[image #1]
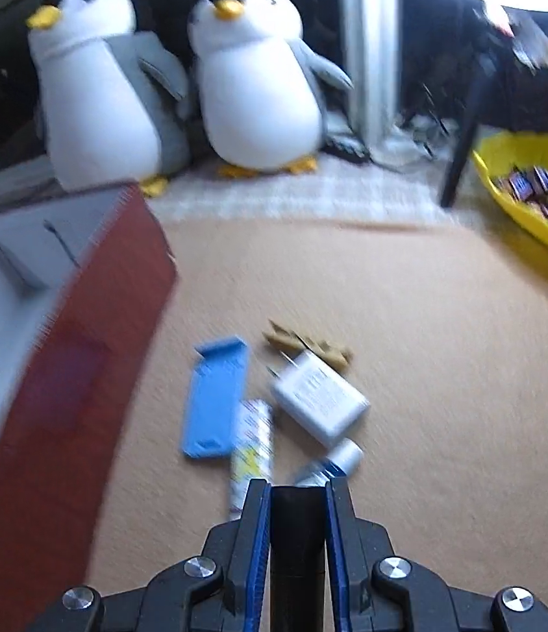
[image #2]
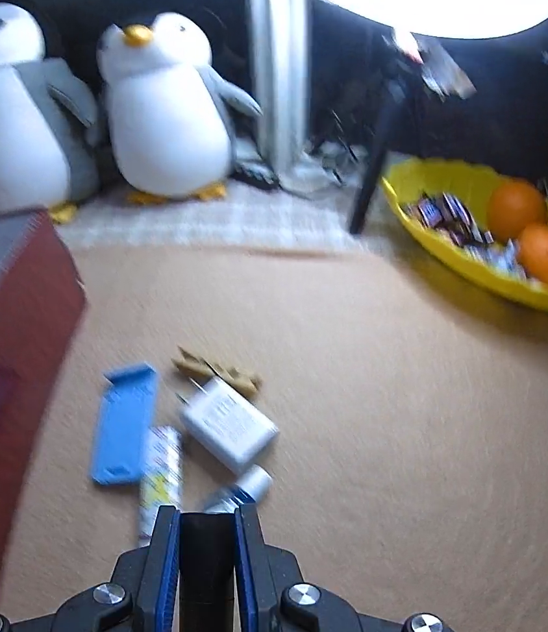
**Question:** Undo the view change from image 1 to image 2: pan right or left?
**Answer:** Left.

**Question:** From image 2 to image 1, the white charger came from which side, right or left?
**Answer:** Left.

